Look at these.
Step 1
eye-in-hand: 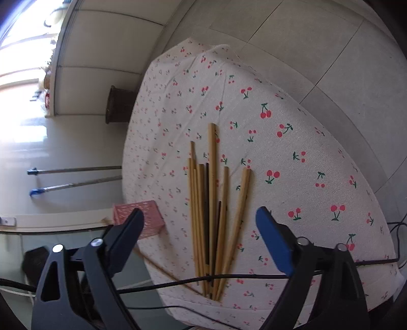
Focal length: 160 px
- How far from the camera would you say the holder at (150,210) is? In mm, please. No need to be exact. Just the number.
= 333
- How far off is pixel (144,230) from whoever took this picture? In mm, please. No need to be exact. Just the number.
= 304
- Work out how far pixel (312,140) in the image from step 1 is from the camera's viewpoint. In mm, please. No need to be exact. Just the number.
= 113
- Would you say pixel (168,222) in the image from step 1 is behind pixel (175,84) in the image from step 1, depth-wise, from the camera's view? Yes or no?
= yes
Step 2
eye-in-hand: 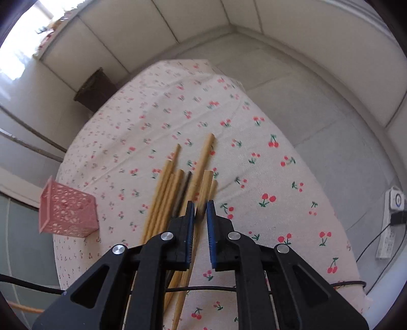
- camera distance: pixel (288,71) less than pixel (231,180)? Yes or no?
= no
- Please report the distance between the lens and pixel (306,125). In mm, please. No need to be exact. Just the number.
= 408
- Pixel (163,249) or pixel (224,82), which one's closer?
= pixel (163,249)
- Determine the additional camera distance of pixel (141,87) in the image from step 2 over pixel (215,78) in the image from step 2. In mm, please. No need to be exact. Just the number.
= 70
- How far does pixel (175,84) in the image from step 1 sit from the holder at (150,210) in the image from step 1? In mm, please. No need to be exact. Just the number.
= 274
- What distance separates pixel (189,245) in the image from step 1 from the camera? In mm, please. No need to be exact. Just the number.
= 262
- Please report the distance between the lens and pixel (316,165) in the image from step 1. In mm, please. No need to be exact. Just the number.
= 110
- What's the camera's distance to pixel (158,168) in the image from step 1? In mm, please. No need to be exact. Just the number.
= 332
